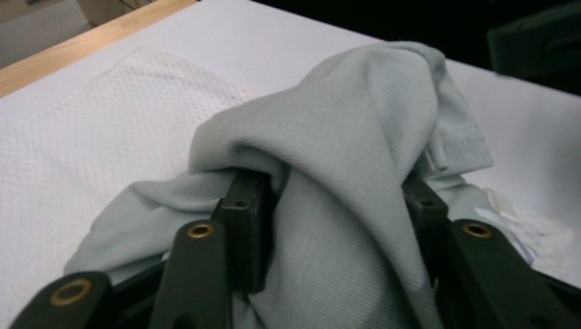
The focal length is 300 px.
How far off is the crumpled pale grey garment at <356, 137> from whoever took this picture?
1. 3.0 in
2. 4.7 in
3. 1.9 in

1

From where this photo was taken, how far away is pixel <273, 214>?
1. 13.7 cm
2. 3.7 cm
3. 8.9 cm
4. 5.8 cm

3

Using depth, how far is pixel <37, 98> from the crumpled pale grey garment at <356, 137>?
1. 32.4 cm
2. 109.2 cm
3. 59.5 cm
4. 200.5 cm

1

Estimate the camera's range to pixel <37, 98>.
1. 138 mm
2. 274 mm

2

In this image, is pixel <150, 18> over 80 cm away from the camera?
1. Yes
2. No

2

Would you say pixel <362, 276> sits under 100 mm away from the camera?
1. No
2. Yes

2

